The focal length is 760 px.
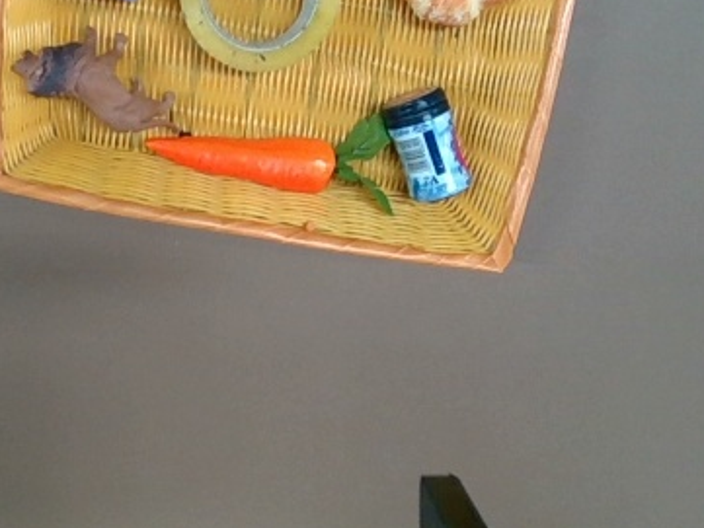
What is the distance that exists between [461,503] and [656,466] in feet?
2.168

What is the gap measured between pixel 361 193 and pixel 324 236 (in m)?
0.058

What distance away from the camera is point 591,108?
626 millimetres

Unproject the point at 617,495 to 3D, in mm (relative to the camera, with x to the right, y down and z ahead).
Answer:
(238, 210, 737)

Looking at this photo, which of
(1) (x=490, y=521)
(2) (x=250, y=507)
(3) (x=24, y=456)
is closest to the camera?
(3) (x=24, y=456)

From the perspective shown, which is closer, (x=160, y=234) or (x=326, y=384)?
(x=160, y=234)

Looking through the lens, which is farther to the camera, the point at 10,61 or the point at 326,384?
the point at 326,384

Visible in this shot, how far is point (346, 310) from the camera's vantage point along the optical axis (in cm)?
63.7

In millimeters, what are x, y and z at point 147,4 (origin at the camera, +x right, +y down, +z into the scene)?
(-152, -193, 536)

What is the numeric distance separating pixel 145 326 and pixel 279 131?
193 millimetres

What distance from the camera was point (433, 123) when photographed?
559mm

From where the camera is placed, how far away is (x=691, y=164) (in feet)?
2.148

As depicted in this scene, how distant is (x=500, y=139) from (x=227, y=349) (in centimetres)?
27.5

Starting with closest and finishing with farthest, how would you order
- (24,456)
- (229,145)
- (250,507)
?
(229,145) → (24,456) → (250,507)

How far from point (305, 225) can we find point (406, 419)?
216 millimetres

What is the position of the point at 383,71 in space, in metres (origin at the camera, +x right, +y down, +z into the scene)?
(0.023, -0.150, 0.587)

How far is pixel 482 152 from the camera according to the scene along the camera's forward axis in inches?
23.70

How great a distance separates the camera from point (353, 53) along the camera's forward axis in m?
0.579

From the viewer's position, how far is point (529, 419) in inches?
27.46

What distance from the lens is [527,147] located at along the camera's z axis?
568 millimetres

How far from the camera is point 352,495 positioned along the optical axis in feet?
2.251

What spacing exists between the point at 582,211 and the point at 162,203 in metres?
0.345
